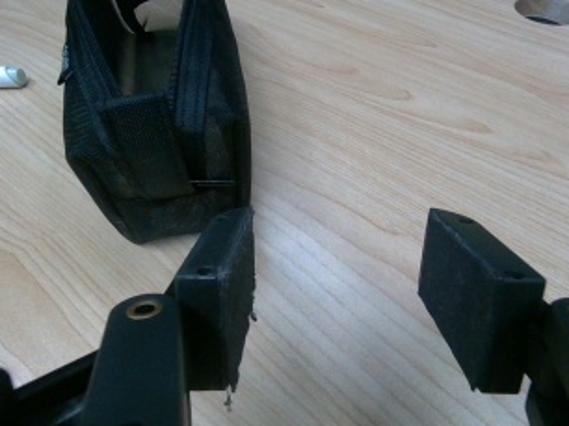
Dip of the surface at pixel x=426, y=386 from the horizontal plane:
0 deg
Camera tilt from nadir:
39 deg
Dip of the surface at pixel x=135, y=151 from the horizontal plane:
86 deg
